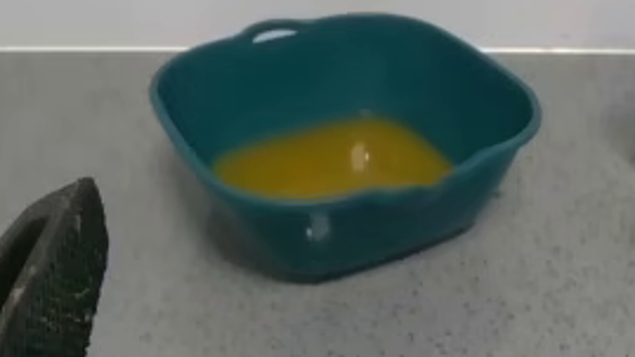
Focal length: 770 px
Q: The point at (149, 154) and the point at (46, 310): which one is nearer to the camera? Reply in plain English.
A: Looking at the point at (149, 154) and the point at (46, 310), what sits nearer the lens is the point at (46, 310).
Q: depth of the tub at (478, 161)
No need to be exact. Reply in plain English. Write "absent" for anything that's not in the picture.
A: The distance from the camera to the tub at (478, 161) is 41 centimetres.
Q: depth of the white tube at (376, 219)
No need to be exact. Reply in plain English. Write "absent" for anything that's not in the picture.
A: absent
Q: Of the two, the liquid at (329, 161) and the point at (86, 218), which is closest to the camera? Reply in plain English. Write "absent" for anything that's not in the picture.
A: Of the point at (86, 218) and the liquid at (329, 161), the one nearer the lens is the point at (86, 218).
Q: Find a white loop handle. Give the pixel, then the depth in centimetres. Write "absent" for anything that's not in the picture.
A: absent
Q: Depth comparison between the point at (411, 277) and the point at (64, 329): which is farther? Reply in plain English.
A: Of the point at (411, 277) and the point at (64, 329), the more distant from the viewpoint is the point at (411, 277).
